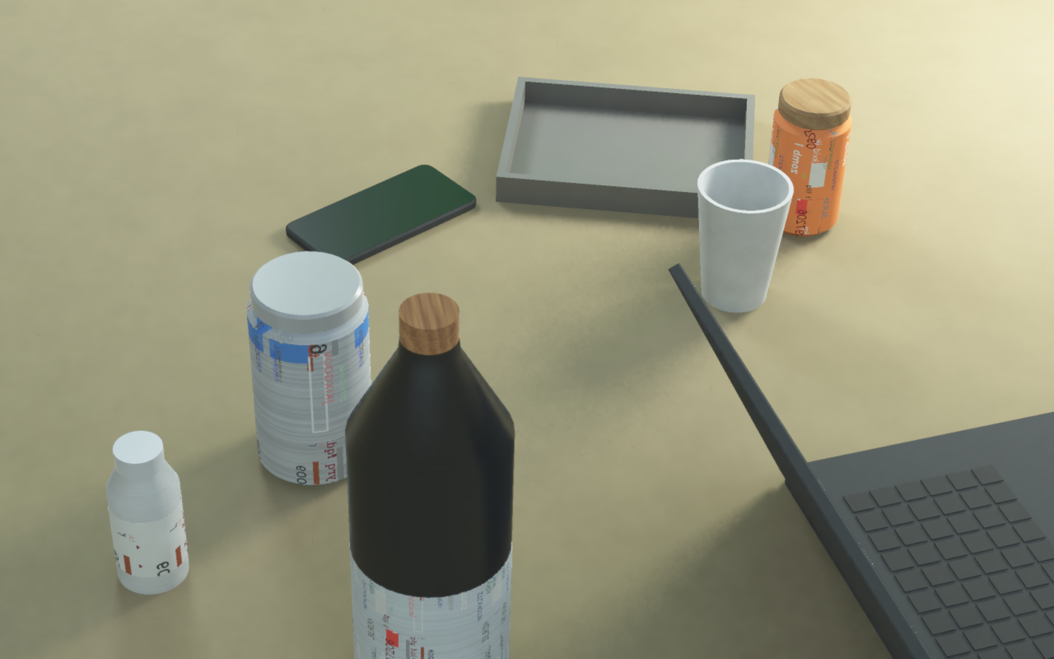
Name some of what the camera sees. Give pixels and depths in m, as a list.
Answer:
- jar (812, 151): 1.525 m
- tray (618, 145): 1.674 m

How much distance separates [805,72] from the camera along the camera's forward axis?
178.0 cm

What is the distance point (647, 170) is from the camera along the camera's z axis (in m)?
1.644

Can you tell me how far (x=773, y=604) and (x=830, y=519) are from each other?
237 mm

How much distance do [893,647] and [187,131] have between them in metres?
0.798

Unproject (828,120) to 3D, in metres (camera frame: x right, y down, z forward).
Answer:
(0.229, -0.158, 1.512)

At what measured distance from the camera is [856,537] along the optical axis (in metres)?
1.295

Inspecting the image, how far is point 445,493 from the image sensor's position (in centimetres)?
100.1

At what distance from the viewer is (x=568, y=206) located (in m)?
1.604

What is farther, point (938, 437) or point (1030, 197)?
point (1030, 197)

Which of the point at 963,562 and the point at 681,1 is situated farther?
the point at 681,1

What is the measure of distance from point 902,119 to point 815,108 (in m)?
0.234

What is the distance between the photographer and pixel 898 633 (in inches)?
38.44

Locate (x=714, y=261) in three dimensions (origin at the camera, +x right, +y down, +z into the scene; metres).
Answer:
(0.139, -0.050, 1.475)

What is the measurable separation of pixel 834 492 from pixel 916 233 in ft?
1.100

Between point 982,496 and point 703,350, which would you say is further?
point 703,350

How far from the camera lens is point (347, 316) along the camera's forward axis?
4.148ft

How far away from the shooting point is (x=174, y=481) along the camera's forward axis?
122.5 cm
